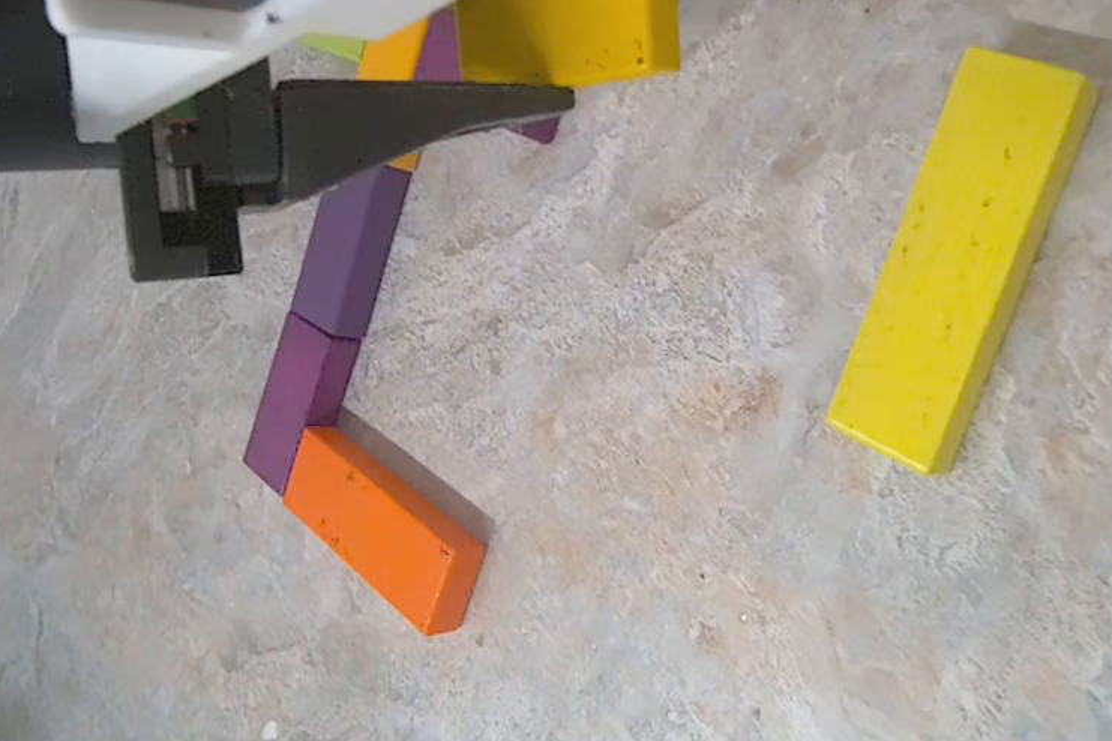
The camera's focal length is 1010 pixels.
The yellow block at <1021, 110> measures 3.1cm across.
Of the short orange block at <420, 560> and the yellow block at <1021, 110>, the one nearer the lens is the yellow block.
